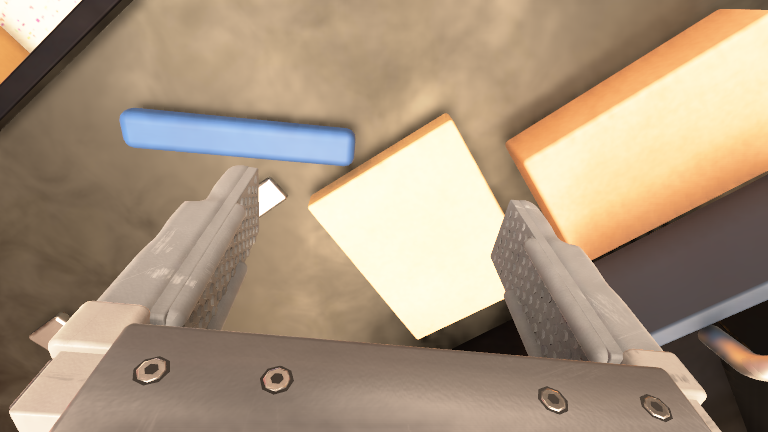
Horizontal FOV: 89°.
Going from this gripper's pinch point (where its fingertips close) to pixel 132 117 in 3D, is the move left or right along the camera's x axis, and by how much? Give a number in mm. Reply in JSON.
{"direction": "left", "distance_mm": 188}

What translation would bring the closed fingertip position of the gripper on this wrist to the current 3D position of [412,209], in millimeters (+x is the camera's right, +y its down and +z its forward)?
(25, -5, 181)

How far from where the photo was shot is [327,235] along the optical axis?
37.3 cm

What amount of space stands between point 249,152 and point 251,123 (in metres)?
0.023

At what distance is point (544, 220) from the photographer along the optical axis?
13.8 cm

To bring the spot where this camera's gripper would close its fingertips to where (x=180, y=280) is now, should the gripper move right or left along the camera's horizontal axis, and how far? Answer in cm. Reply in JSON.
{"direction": "left", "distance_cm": 4.5}

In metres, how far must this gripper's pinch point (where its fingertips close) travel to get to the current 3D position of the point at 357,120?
0.186

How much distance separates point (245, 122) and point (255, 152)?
2.4cm

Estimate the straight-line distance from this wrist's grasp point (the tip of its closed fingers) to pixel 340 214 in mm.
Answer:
185

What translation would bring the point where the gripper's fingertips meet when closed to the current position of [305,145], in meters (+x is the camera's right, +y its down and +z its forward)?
(-0.061, -0.055, 0.153)

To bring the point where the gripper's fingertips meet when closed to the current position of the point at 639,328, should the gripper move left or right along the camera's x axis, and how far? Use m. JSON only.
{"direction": "right", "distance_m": 0.063}

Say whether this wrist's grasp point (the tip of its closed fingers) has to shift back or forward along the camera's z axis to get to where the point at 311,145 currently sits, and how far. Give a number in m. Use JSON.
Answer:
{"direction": "forward", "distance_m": 0.154}

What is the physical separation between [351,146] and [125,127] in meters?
0.171

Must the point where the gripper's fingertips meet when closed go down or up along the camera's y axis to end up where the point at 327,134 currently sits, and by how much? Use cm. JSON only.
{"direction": "up", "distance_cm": 6.3}

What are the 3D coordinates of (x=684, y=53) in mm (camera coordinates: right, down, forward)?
(210, -113, 272)

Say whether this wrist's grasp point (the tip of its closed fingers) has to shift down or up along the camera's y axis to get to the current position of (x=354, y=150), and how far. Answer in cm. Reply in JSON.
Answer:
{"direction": "up", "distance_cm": 5.3}

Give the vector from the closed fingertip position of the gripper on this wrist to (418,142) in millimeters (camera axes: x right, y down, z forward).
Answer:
(28, -57, 153)

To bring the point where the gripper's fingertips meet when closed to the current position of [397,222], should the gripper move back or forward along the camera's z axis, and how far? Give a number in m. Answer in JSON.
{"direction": "forward", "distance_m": 0.187}

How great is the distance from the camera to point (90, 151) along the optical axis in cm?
32.5

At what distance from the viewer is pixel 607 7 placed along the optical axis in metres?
0.288
